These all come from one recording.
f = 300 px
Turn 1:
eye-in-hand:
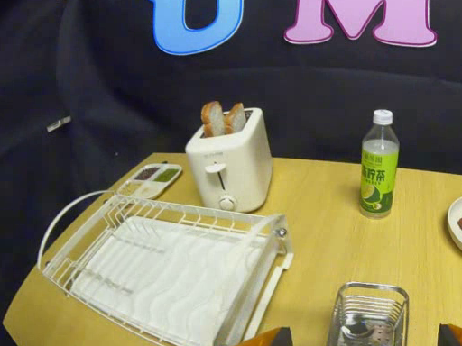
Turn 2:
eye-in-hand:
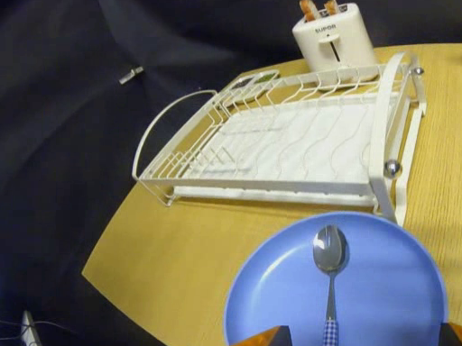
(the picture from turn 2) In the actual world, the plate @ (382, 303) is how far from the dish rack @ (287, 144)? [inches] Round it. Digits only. 12
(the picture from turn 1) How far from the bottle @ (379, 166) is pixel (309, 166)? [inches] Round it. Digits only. 10
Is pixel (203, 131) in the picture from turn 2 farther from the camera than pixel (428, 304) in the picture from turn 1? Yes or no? Yes
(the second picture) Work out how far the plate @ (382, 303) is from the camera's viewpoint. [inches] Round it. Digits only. 7
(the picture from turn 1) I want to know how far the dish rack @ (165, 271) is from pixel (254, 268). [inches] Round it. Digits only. 7
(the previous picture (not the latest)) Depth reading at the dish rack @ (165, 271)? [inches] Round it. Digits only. 18
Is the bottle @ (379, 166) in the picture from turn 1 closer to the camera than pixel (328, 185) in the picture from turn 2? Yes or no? No
